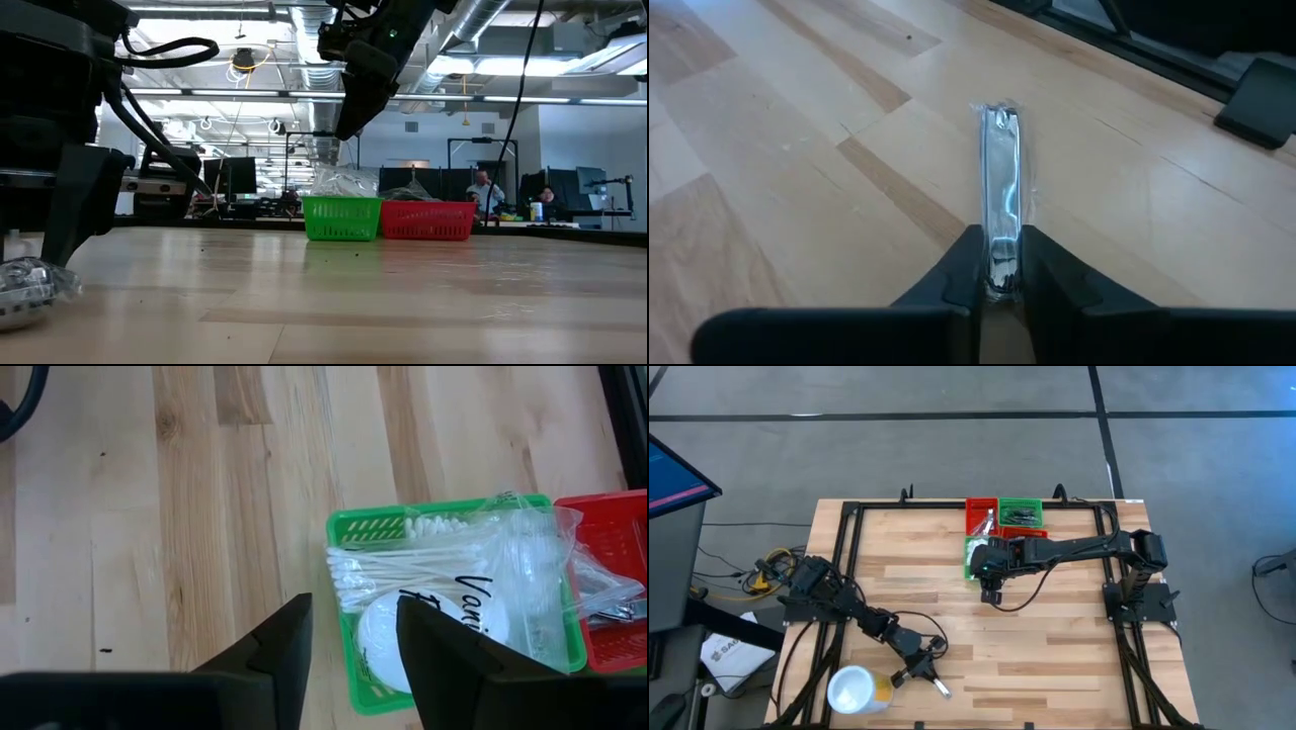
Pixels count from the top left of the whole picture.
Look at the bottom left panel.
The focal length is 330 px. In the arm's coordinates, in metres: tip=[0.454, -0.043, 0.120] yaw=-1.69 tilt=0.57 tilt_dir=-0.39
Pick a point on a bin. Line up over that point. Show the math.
Bin: at (379, 526)
Going straight down, the gripper lands at: (307, 608)
Error right in the picture ≈ 0.035 m
Error up in the picture ≈ 0.049 m
Picture right, in the arm's axes = (cos(yaw), sin(yaw)) = (cos(-1.69), sin(-1.69)) = (-0.119, -0.993)
Picture up, in the arm's axes = (-sin(yaw), cos(yaw)) = (0.993, -0.119)
Move = error right · picture right + error up · picture up = 0.035 · (-0.119, -0.993) + 0.049 · (0.993, -0.119) = (0.044, -0.041) m
Target = tip + move = (0.454, -0.043) + (0.044, -0.041) = (0.498, -0.084) m
Distance to move = √(0.044² + (-0.041)²) = 0.060 m
Lined up to begin with (within 0.02 m)? 0.060 ≥ 0.02, so no
